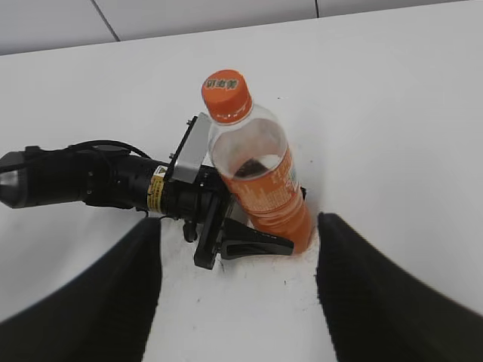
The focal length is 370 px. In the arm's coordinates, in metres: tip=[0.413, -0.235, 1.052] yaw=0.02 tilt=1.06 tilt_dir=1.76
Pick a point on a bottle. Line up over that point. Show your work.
Bottle: pixel (264, 182)
Going straight down, the gripper lands at: (327, 359)
Gap right in the picture: about -0.013 m
Gap up in the picture: about 0.095 m
Picture right, in the arm's axes = (cos(yaw), sin(yaw)) = (cos(0.02), sin(0.02)) = (1.000, 0.020)
Picture up, in the arm's axes = (-sin(yaw), cos(yaw)) = (-0.020, 1.000)
Move = gap right * picture right + gap up * picture up = -0.013 * (1.000, 0.020) + 0.095 * (-0.020, 1.000) = (-0.015, 0.095) m
Goal = tip + move = (0.413, -0.235) + (-0.015, 0.095) = (0.398, -0.140) m
Distance to move = sqrt((-0.015)^2 + 0.095^2) = 0.096 m
Already lined up (within 0.02 m)? 0.096 >= 0.02, so no
